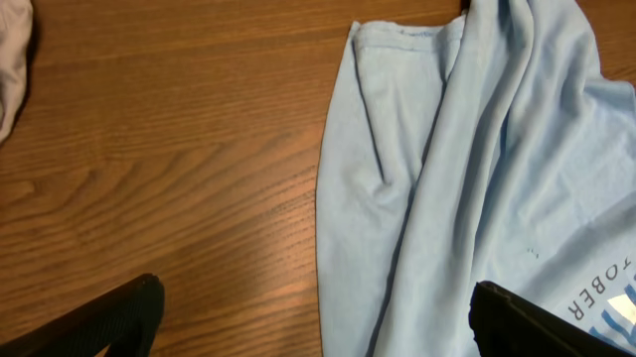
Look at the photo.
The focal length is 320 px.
Q: Could you estimate how far the spot at (291, 48) is from the camera? Answer in centimetres. A rough figure will do.
A: 29
Q: how far away is the spot at (566, 147) from the camera in this shot
Answer in centimetres. A rough figure will do.
A: 30
Q: Measure the straight-line distance from the spot at (122, 177) to the spot at (485, 335). Answer in centimetres. A rough figure will do.
A: 24
Q: From the camera's point of view, which is nearer: the spot at (485, 335) or the spot at (294, 75)?
A: spot at (485, 335)
Q: How far is the spot at (137, 148) from where the picture was taken? Answer in centimetres. A rough figure will do.
A: 24
